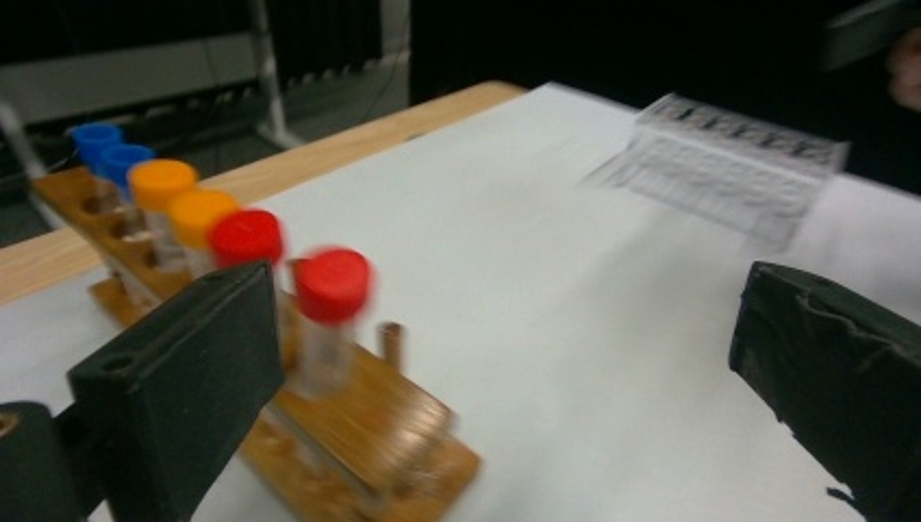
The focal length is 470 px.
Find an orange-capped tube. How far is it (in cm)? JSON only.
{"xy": [161, 179], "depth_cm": 16.6}
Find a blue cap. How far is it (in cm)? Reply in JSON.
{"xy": [120, 157], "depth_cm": 18.7}
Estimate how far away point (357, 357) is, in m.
0.160
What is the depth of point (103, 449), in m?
0.053
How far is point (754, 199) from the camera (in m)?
0.405
